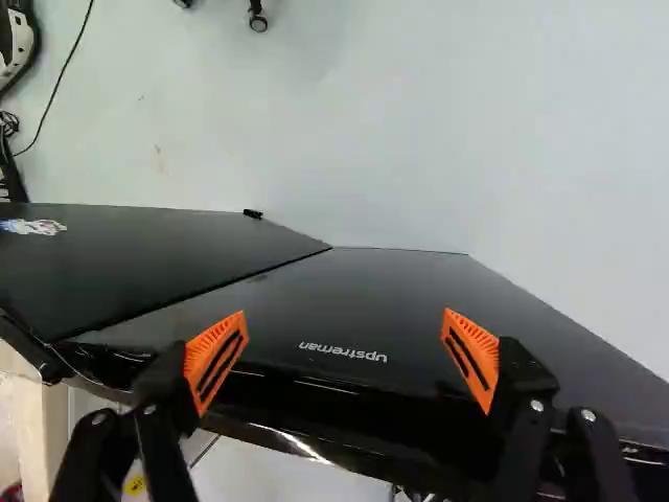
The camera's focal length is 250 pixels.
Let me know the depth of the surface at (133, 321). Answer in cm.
23.8

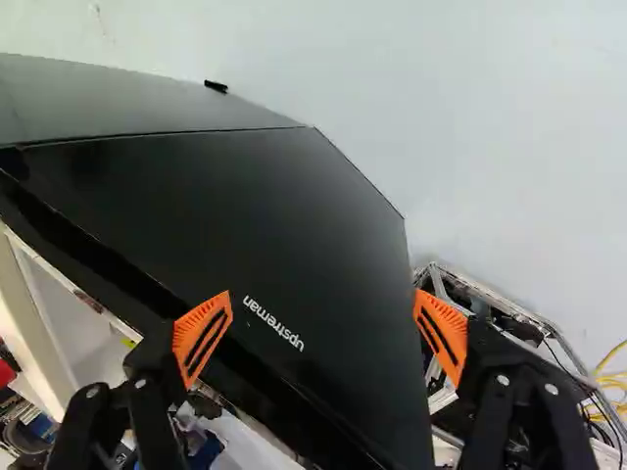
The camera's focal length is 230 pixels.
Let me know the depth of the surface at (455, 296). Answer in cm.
83.6

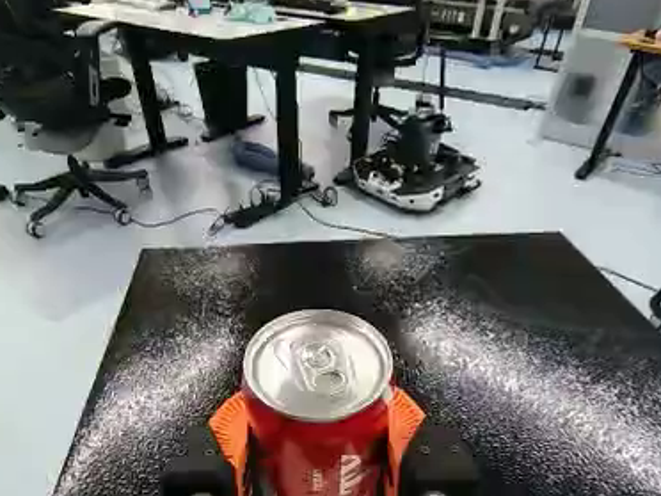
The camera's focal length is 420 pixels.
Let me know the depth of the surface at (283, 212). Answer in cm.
227.3

